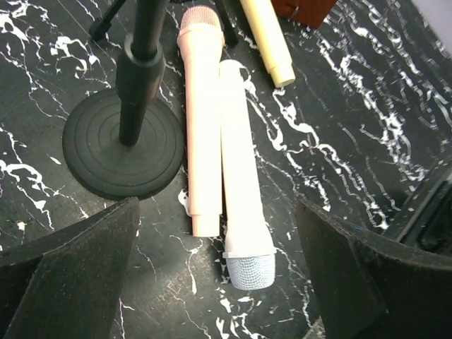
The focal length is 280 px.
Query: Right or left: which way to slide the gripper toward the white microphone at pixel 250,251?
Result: Right.
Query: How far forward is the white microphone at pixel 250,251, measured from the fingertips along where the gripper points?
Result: 19 mm.
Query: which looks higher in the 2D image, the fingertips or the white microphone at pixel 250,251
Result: The fingertips.
